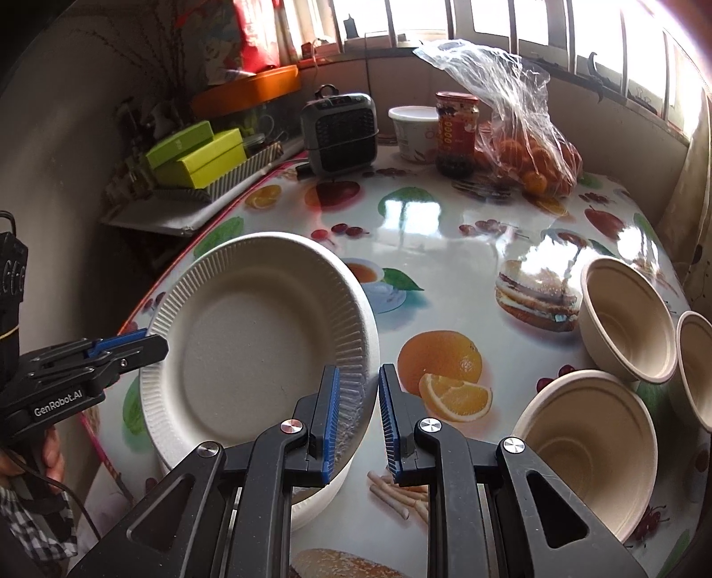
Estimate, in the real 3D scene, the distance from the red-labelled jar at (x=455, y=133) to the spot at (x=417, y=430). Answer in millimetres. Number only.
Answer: 397
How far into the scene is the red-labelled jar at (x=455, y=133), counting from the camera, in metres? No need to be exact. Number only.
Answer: 0.32
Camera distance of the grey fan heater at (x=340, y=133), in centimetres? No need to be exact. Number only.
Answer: 35
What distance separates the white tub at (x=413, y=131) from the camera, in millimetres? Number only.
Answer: 380
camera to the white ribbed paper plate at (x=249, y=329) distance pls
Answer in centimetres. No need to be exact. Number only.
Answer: 16
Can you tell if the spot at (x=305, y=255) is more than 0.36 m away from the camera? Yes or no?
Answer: No
